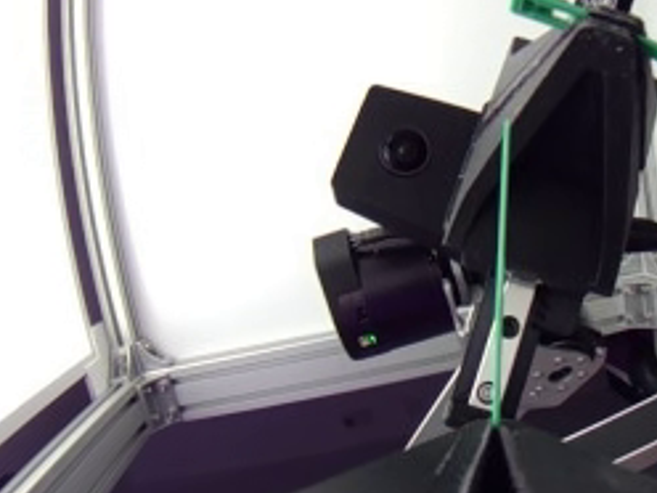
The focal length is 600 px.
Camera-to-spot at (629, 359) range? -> Roughly 86.8 cm
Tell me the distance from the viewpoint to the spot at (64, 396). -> Roughly 69.6 cm
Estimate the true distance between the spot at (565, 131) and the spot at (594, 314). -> Roughly 72.6 cm
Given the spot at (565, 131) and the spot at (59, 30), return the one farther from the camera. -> The spot at (59, 30)
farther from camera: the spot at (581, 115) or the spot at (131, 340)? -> The spot at (131, 340)
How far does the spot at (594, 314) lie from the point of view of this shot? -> Roughly 77.1 cm
